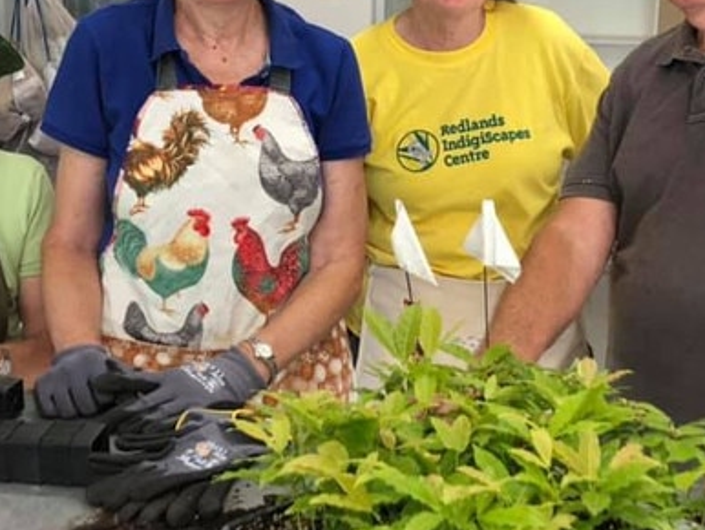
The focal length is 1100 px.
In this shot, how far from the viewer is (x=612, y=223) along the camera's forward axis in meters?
1.75

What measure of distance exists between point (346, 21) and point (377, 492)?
9.15 ft

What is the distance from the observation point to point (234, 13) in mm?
1727

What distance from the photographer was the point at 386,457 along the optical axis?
0.99 meters

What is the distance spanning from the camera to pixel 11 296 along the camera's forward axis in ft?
6.29

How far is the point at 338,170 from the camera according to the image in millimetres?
1792

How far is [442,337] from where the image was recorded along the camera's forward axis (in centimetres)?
120

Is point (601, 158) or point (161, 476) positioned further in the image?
point (601, 158)

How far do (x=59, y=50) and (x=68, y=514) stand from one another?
1.96 m

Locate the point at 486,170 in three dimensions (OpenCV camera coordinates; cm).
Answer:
(26, -18, 211)

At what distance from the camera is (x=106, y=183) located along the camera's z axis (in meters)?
1.78

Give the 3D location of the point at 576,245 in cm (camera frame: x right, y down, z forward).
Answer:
(35, -3, 173)

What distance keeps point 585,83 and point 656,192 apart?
0.58 metres

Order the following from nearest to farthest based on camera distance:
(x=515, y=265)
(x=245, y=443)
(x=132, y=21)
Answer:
1. (x=515, y=265)
2. (x=245, y=443)
3. (x=132, y=21)

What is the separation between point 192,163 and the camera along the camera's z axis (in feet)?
5.70

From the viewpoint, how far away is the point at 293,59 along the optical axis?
68.6 inches

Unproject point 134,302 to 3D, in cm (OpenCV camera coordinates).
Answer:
(-35, 6, 178)

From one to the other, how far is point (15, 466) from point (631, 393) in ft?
3.07

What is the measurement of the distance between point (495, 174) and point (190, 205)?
65 cm

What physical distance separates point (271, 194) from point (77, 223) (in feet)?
1.04

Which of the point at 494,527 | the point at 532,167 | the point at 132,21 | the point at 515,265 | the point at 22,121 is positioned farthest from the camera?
the point at 22,121

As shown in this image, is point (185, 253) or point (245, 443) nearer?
point (245, 443)

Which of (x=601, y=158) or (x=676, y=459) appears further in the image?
(x=601, y=158)
